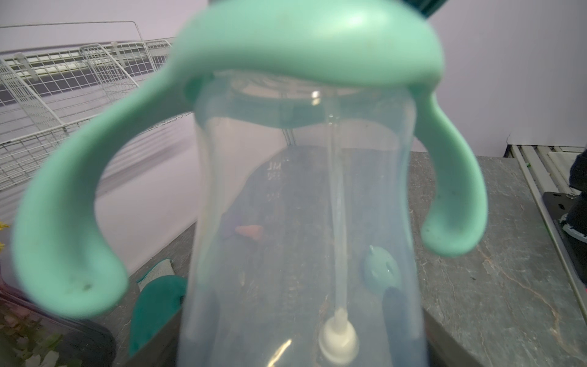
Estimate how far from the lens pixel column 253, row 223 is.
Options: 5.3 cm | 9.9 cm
9.9 cm

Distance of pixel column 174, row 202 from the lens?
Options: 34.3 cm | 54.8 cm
54.8 cm

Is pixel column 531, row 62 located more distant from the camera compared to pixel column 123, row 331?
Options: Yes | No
Yes

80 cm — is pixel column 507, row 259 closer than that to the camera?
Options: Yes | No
Yes

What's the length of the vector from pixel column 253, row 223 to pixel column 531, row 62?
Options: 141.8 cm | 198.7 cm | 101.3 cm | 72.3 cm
72.3 cm

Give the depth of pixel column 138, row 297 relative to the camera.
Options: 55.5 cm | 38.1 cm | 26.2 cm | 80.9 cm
38.1 cm

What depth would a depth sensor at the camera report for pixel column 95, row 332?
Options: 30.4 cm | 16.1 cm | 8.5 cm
30.4 cm

